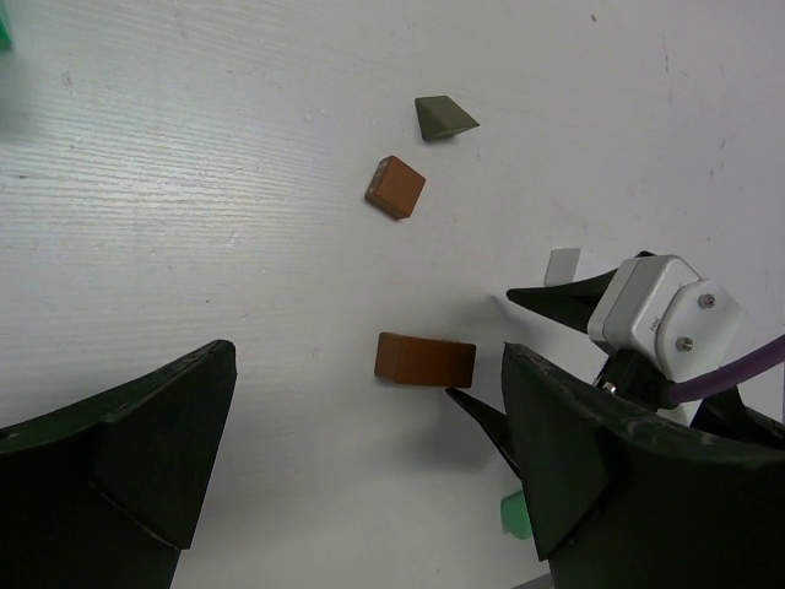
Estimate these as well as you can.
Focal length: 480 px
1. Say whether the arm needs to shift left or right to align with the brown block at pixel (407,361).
Right, I think.
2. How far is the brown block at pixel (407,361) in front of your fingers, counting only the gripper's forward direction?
Roughly 8 centimeters ahead of the tips.
